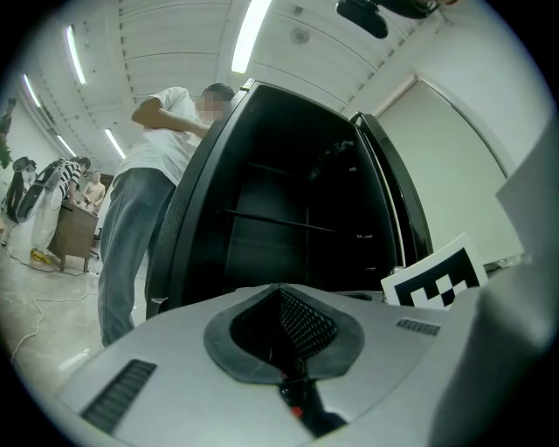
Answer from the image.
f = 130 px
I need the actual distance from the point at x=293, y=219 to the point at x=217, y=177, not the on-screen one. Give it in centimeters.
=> 37.6 cm
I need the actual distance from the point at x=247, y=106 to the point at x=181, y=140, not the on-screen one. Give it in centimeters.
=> 33.9 cm
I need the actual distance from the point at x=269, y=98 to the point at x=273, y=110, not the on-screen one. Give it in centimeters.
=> 3.7 cm
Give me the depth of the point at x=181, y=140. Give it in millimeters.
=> 371 mm
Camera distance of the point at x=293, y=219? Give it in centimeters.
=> 49.8 cm
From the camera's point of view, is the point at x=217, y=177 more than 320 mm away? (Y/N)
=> N
